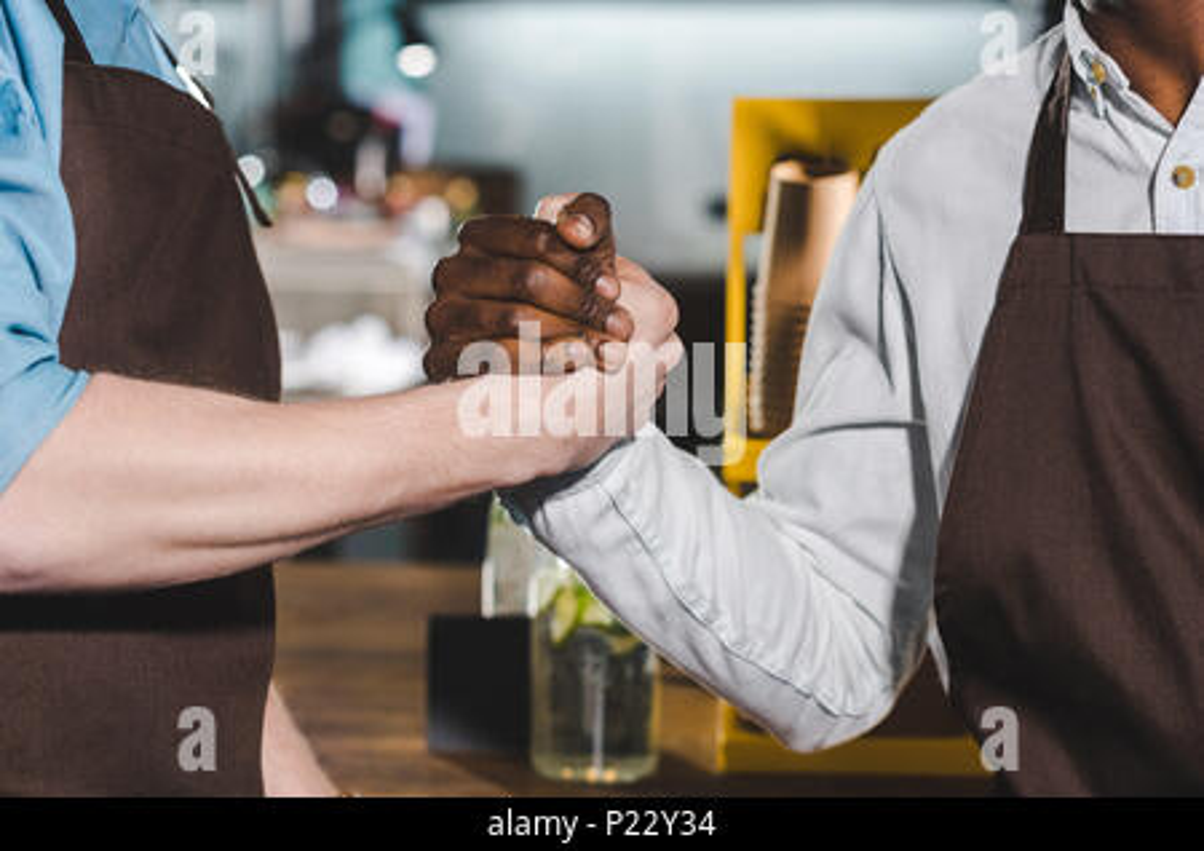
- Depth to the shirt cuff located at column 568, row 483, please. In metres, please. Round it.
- 1.5 m.
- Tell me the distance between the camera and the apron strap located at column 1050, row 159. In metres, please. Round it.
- 1.5 m.
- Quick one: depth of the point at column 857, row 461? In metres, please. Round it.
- 1.6 m.
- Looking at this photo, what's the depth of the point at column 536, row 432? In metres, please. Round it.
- 1.4 m.
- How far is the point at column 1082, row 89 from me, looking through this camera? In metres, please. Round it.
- 1.6 m.
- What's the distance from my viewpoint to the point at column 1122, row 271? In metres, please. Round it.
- 1.4 m.
